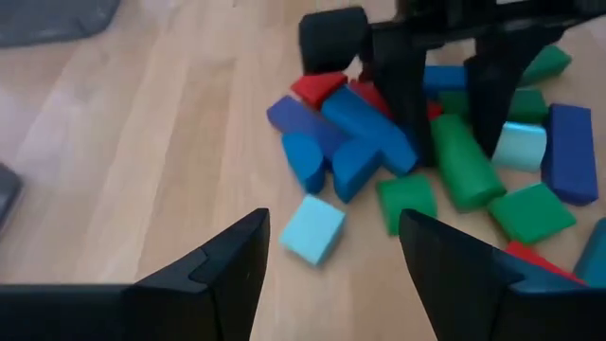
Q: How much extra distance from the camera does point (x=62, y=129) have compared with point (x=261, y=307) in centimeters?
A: 9.2 centimeters
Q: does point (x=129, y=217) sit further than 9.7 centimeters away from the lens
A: yes
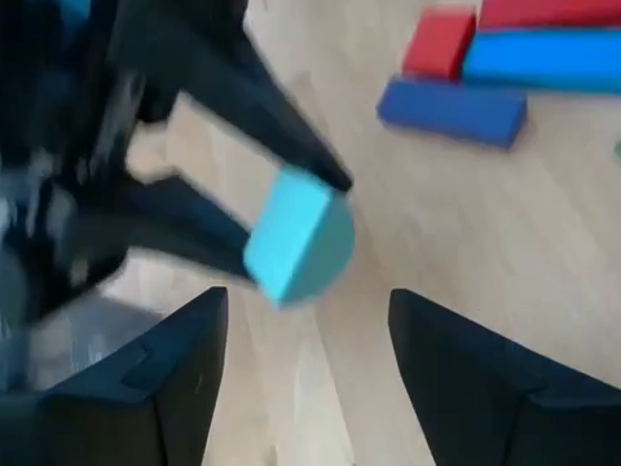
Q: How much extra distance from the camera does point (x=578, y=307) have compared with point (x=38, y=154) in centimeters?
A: 5.8 centimeters
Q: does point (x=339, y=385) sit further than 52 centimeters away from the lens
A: no
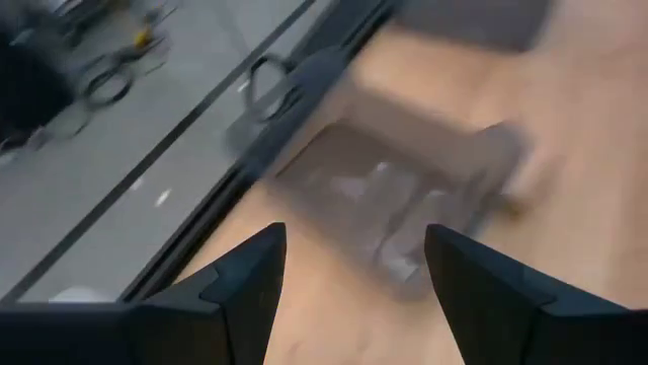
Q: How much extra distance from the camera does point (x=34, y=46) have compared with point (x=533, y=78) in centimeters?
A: 143.6 centimeters
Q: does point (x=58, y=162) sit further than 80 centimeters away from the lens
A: yes
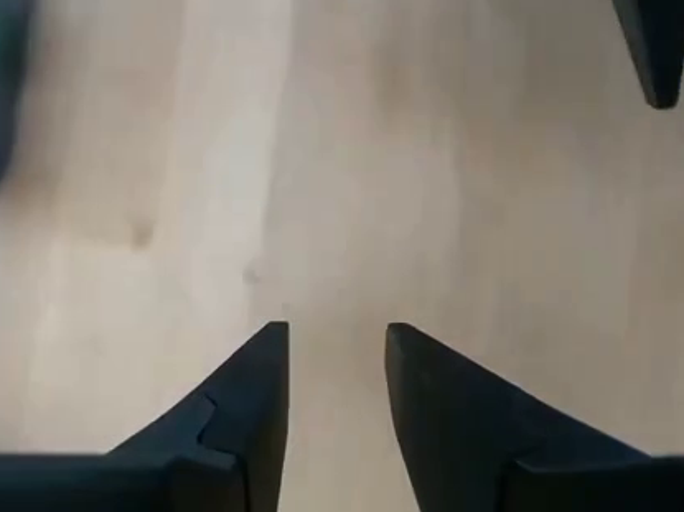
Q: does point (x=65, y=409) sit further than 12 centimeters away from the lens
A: yes
